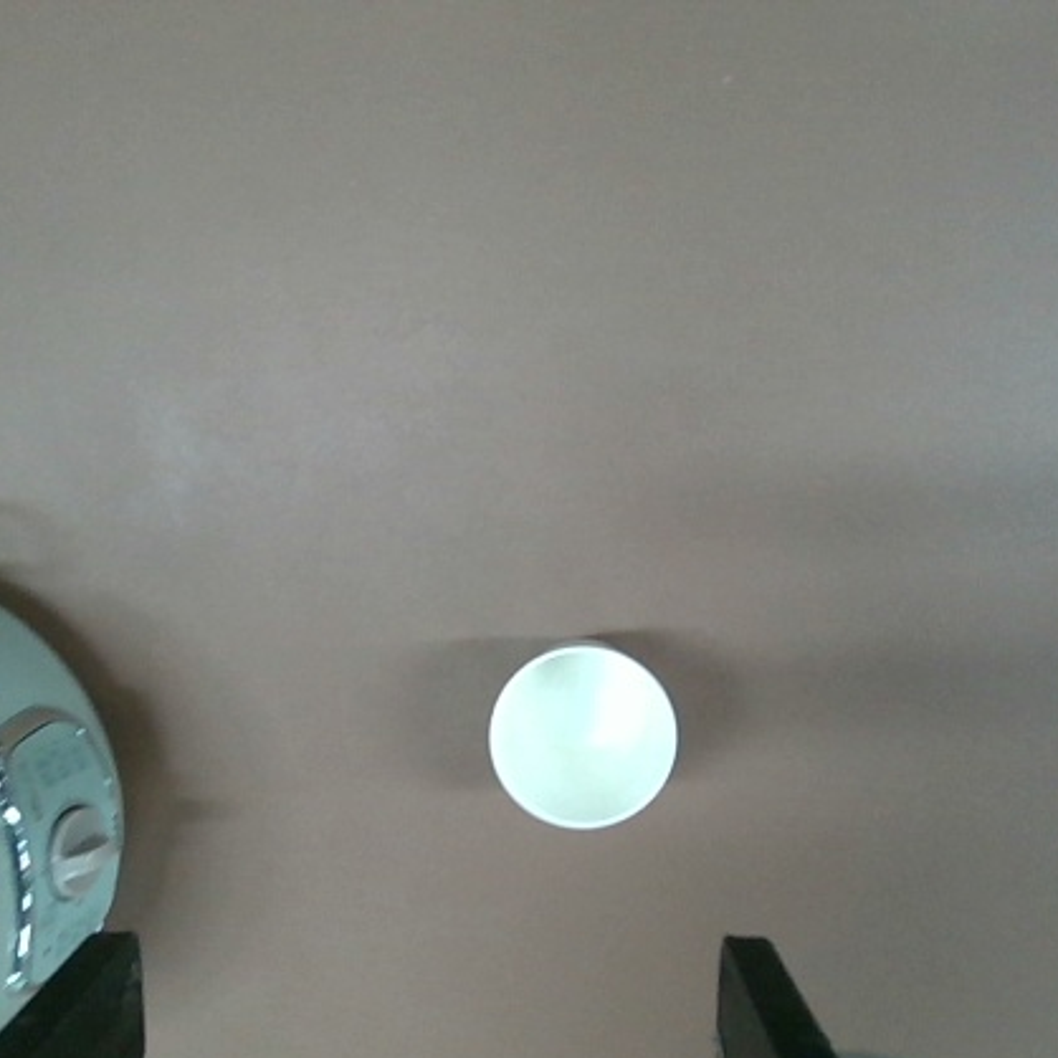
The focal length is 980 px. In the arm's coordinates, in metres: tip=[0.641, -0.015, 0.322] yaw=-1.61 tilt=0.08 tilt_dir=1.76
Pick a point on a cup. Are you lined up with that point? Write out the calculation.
Cup: pixel (583, 737)
Going straight down, the gripper lands at: (516, 703)
Gap right in the image: about 0.027 m
Gap up in the image: about -0.016 m
Image right, in the arm's axes = (cos(yaw), sin(yaw)) = (cos(-1.61), sin(-1.61)) = (-0.039, -0.999)
Image up, in the arm's axes = (-sin(yaw), cos(yaw)) = (0.999, -0.039)
Move = gap right * image right + gap up * image up = 0.027 * (-0.039, -0.999) + (-0.016) * (0.999, -0.039) = (-0.017, -0.026) m
Target = tip + move = (0.641, -0.015) + (-0.017, -0.026) = (0.624, -0.041) m
Distance to move = sqrt((-0.017)^2 + (-0.026)^2) = 0.031 m
Lined up (within 0.02 m)? 0.031 >= 0.02, so no
